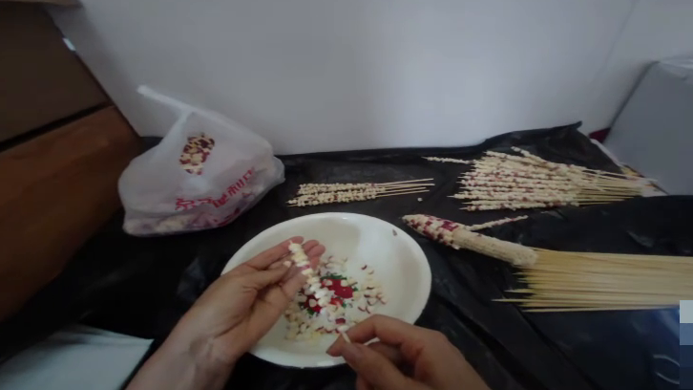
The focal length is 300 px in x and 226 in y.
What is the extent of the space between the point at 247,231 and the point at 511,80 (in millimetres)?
588

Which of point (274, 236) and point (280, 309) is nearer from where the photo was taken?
point (280, 309)

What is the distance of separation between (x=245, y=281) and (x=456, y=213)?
335 millimetres

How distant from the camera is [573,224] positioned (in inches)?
15.29

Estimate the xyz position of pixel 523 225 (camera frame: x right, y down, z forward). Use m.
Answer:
(0.239, 0.053, 0.399)

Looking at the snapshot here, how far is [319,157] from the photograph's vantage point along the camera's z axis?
25.77 inches

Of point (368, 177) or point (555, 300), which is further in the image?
point (368, 177)

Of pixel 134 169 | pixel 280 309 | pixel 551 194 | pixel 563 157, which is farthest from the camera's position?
pixel 563 157

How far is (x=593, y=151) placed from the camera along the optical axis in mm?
538

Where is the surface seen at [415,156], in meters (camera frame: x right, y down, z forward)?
(0.149, -0.111, 0.629)

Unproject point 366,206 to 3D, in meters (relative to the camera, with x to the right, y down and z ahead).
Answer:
(0.035, 0.025, 0.500)

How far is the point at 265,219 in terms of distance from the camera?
50.7cm

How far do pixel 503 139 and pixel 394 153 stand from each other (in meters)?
0.24

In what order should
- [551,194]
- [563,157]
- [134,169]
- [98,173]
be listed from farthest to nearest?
[563,157]
[98,173]
[551,194]
[134,169]

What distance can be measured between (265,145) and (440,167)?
0.33 metres

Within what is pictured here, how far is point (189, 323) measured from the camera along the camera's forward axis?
0.736 feet

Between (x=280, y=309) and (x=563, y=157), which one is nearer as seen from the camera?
(x=280, y=309)

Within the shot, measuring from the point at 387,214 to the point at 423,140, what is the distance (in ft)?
0.89

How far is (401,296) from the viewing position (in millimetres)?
318

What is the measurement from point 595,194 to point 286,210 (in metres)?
0.50

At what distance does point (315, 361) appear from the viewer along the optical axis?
0.819 ft

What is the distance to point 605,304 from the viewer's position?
1.008 ft

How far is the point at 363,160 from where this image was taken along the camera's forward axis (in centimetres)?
62.5
